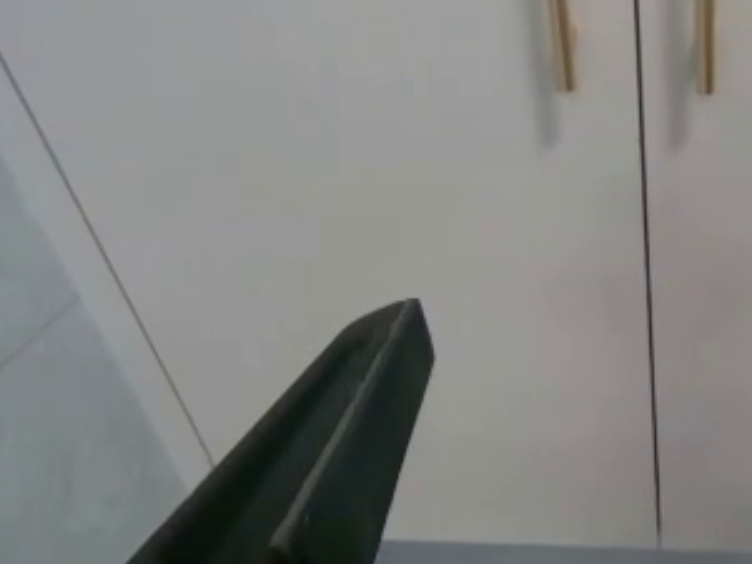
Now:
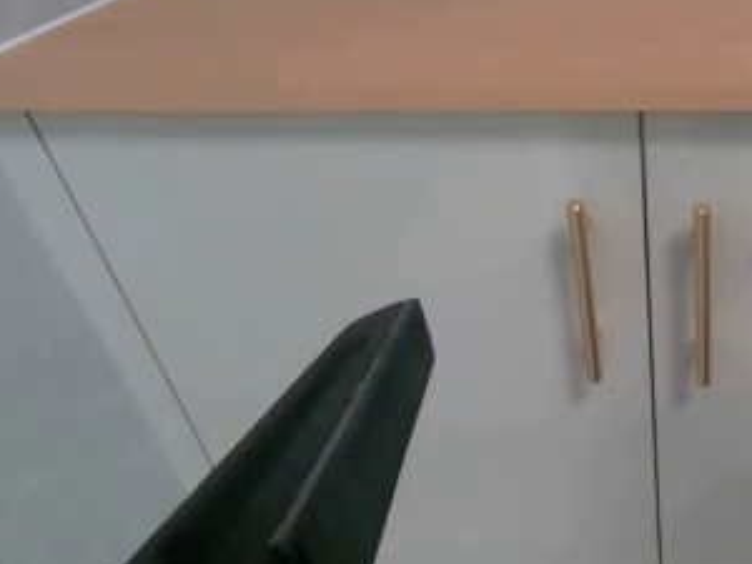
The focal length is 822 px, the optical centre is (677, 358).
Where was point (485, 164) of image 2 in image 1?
out of view
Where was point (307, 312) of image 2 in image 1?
[208, 10]
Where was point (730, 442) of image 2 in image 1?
[737, 203]
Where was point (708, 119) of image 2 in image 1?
out of view
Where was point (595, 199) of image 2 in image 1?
out of view
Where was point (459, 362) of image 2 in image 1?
[401, 85]
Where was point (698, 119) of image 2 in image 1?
out of view
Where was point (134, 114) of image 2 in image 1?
out of view
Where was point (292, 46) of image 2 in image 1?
out of view
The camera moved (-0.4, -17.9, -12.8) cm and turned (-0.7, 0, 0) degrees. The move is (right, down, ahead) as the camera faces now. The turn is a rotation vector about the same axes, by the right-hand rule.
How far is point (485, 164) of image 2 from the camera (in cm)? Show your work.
In image 1: out of view, so can't triangulate
Depth by eye ~ 52.6 cm
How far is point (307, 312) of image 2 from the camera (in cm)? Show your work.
In image 1: (208, 10)
Lens distortion: small
Without the rotation = (208, 10) rotated by (0.7, 0, 0) degrees = (206, -2)
Shift in y = -2 - 312 = -314 px
Pixels from centre = -2 - 358 = -360 px
Depth = (focal length * move down - pixels from centre * move ahead) / shift = (822 * (-17.9) - (-360) * (-12.8)) / (-314) = (-14713.8 - 4608) / (-314) = -19321.8 / (-314) = 61.5 cm
